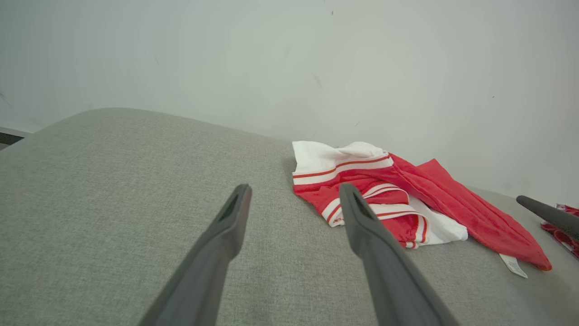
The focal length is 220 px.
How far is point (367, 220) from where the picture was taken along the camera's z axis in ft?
0.26

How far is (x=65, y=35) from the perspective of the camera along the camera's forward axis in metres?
0.51

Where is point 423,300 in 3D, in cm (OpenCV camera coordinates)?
(3.4, 3.3, 5.5)

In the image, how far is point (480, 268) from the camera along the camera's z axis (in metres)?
0.25

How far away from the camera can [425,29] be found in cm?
56.0

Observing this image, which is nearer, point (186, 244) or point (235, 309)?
point (235, 309)

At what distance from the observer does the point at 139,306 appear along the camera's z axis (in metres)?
0.14

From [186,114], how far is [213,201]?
493 mm

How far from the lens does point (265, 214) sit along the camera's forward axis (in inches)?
8.97

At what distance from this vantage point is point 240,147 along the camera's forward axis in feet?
1.11

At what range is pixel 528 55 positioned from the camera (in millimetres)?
603

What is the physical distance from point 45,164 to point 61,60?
0.54 m

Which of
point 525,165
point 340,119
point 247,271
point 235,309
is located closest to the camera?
point 235,309

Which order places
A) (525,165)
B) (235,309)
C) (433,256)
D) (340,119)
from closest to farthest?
(235,309), (433,256), (340,119), (525,165)

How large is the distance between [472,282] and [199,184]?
12.32 inches

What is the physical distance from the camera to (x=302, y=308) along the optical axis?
0.16 metres

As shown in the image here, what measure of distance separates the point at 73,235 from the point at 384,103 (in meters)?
0.70

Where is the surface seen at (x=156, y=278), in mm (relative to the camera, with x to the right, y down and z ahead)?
(-95, 76, 155)

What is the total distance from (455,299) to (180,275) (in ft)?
0.84

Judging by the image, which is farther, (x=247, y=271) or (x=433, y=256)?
(x=433, y=256)

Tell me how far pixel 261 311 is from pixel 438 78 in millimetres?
744

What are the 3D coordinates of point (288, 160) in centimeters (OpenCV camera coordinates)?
(-0.2, -1.8, 33.7)

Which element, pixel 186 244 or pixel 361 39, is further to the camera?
pixel 361 39
